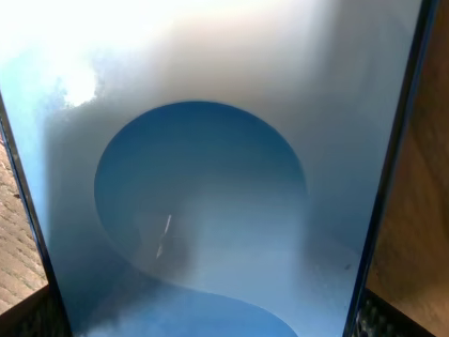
Query: Tell the distance of the fingers tips to the phone seen at (201, 106). Answer in a sentence.
Result: That's about 56 mm.
